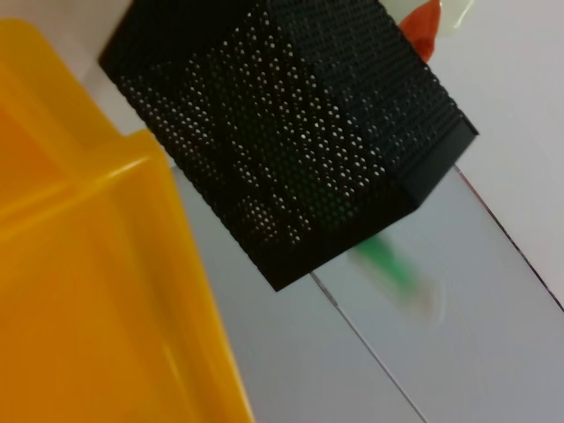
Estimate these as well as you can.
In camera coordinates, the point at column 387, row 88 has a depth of 184 mm.
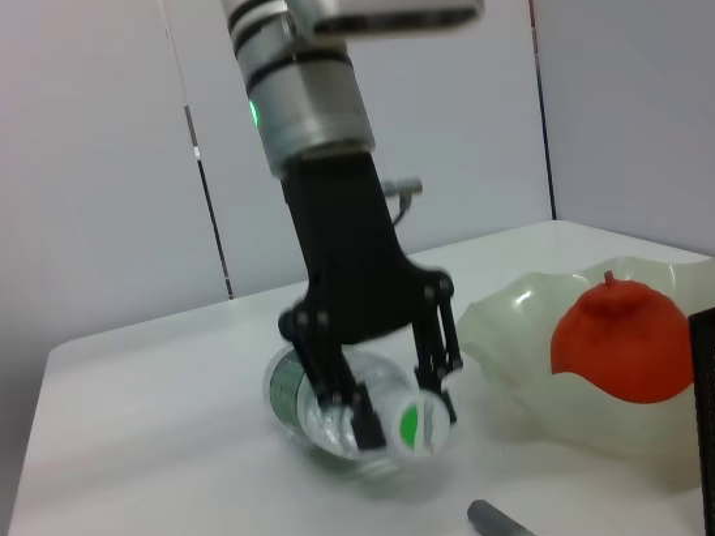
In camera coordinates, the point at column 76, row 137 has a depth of 811 mm.
